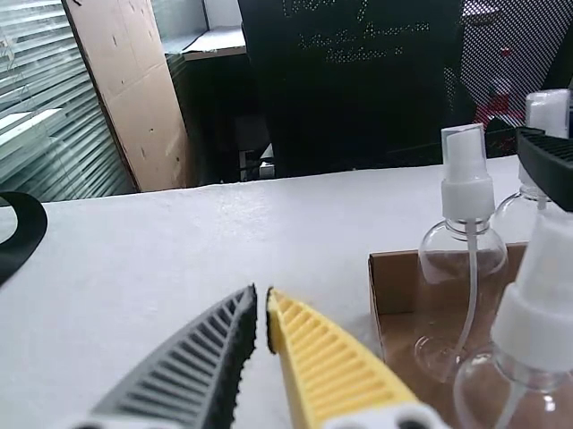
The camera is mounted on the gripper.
Comparing pixel (296, 83) and pixel (311, 214), the smaller distance from the camera belongs to pixel (311, 214).
Pixel (141, 258) sits 40.5 cm from the camera.
distance from pixel (349, 281) to pixel (277, 231) is roughly 10.4 cm
